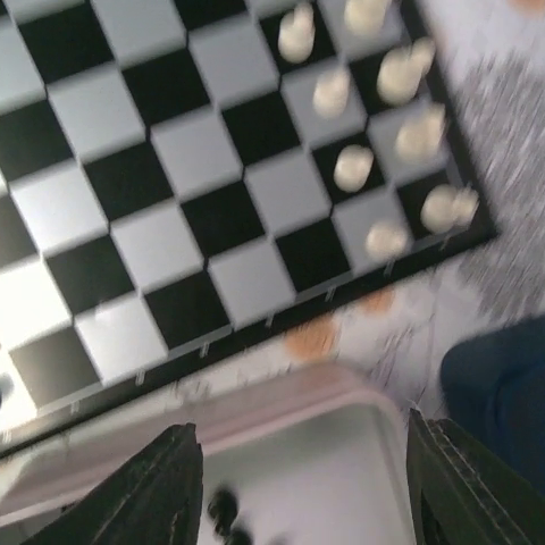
Q: what sideways move puts the gripper in line with the board at [107, 139]?
A) 93 mm right
B) 93 mm left
A: B
Q: In the wrist-mounted camera's picture, how far above or below the tool's aim does the board at [107, 139] appear?
A) 35 mm up
B) 35 mm down
A: A
Q: Please report the distance between the lens and the board at [107, 139].
A) 213 mm
B) 403 mm
A: A
